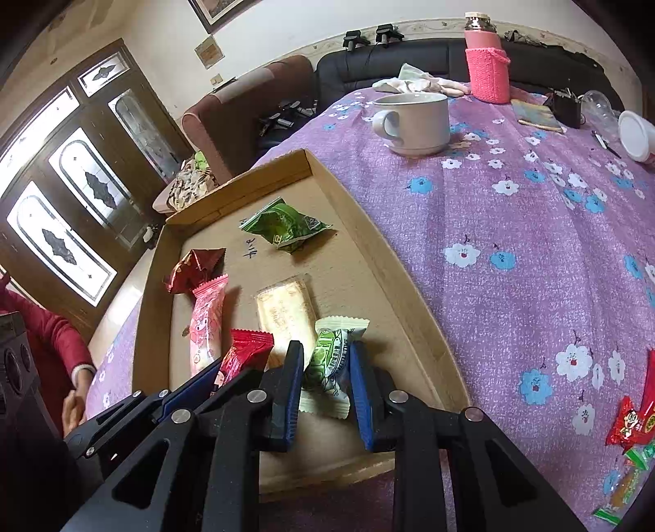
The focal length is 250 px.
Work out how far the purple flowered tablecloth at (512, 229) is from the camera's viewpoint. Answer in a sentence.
The camera is separated from the purple flowered tablecloth at (512, 229) by 15.3 cm.
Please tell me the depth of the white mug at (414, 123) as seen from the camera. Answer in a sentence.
From the viewpoint of this photo, the white mug at (414, 123) is 20.4 cm away.
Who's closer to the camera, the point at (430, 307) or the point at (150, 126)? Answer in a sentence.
Comparing the point at (430, 307) and the point at (150, 126), the smaller distance from the camera belongs to the point at (430, 307).
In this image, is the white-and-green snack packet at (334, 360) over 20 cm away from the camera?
nope
